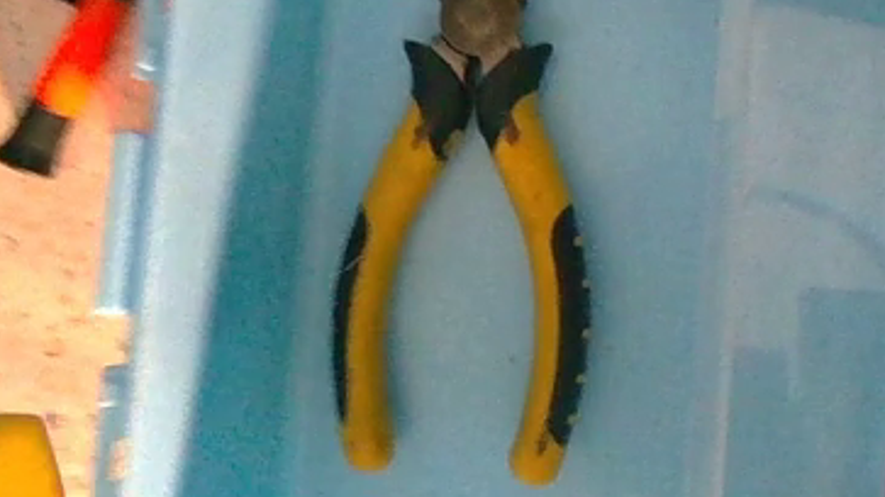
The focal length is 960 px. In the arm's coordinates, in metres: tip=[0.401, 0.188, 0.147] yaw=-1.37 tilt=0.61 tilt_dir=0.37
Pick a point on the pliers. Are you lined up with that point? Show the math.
Pliers: pixel (474, 69)
Spot straight below the gripper: (582, 341)
Error right in the image ≈ -0.024 m
Error up in the image ≈ 0.061 m
Image right, in the arm's axes = (cos(yaw), sin(yaw)) = (cos(-1.37), sin(-1.37)) = (0.199, -0.980)
Image up, in the arm's axes = (-sin(yaw), cos(yaw)) = (0.980, 0.199)
Move = error right · image right + error up · image up = -0.024 · (0.199, -0.980) + 0.061 · (0.980, 0.199) = (0.055, 0.036) m
Goal = tip + move = (0.401, 0.188) + (0.055, 0.036) = (0.456, 0.224) m
Distance to move = √(0.055² + 0.036²) = 0.066 m
Lined up (within 0.02 m)? 0.066 ≥ 0.02, so no
